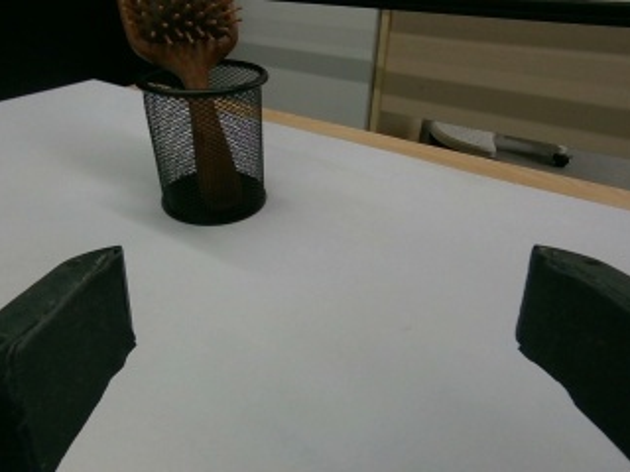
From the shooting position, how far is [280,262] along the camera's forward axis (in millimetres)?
276

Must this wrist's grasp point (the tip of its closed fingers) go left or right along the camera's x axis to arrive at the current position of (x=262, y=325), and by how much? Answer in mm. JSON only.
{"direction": "left", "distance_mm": 29}

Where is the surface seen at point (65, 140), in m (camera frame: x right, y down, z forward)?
(-0.262, -0.101, 0.432)

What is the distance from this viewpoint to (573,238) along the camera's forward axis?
31.5 centimetres

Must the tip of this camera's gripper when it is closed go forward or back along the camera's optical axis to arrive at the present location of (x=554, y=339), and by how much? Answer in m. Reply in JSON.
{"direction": "back", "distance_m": 0.025}

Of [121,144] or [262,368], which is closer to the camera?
[262,368]

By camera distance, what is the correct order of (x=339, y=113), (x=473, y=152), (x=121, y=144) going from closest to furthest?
(x=121, y=144)
(x=339, y=113)
(x=473, y=152)

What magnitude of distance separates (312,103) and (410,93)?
371 mm

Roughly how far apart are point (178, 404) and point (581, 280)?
6.50 inches

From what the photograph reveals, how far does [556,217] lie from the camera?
0.341 meters

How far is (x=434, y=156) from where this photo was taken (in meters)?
0.480

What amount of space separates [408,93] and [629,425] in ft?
4.985

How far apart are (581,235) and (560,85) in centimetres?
112.7

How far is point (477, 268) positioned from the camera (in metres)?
0.281

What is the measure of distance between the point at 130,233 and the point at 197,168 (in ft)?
0.224

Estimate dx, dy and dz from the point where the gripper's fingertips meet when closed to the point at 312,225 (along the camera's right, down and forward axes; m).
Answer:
(-0.004, -0.014, 0.203)

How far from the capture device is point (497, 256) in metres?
0.293

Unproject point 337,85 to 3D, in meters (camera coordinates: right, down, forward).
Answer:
(0.079, -0.541, 1.544)

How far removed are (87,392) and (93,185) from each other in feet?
1.072

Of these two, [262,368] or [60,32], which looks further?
[60,32]

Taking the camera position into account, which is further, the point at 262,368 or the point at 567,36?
the point at 567,36

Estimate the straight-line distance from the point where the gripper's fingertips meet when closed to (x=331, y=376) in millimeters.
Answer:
109

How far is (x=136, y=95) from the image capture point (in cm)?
57.5

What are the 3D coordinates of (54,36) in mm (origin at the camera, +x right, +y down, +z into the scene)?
(-643, -493, 1006)

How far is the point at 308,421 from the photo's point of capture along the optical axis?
18.3 centimetres

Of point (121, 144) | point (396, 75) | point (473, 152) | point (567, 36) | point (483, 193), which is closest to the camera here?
point (483, 193)

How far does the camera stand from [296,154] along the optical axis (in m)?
0.428
